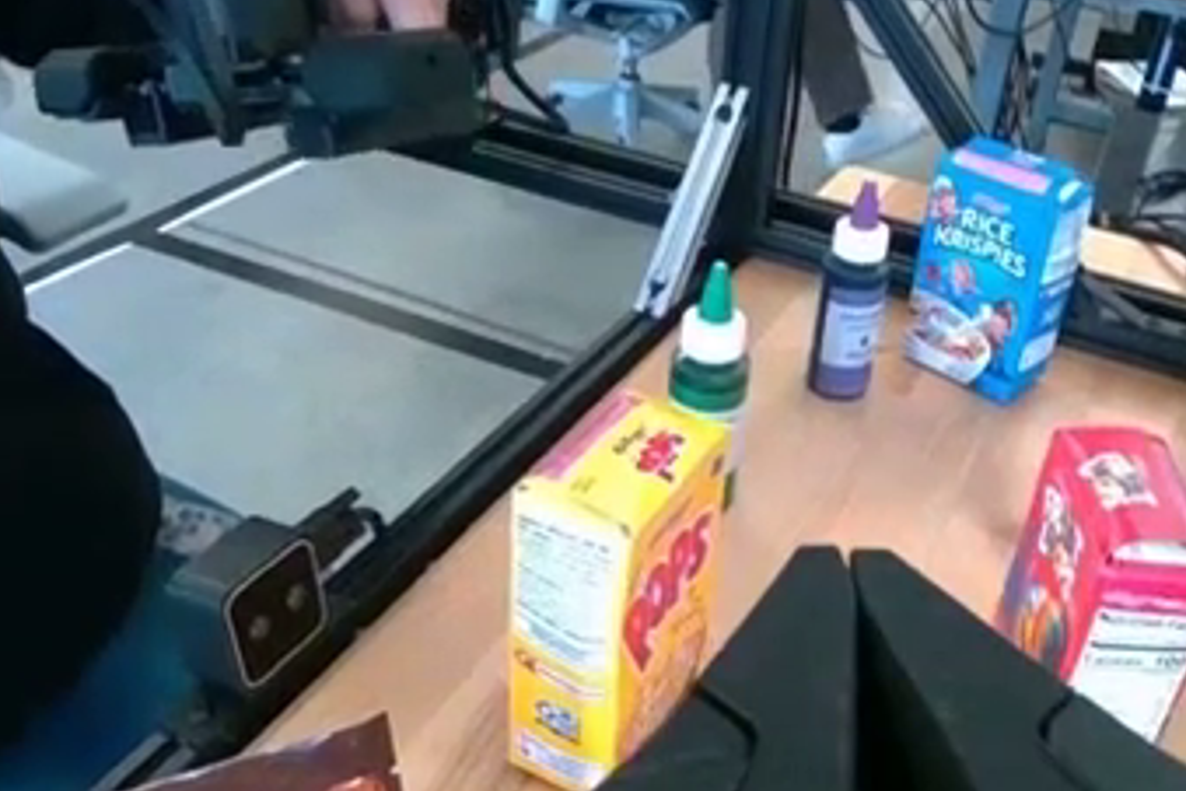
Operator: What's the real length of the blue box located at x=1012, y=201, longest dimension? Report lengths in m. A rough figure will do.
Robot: about 0.13 meters
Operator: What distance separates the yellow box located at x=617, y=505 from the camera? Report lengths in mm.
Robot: about 333 millimeters
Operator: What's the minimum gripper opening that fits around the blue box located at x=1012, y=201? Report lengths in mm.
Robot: about 82 millimeters
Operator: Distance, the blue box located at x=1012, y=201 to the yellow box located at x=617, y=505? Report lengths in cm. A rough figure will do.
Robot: about 33 centimeters
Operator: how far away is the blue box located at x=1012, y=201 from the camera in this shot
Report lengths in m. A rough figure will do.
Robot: about 0.58 meters
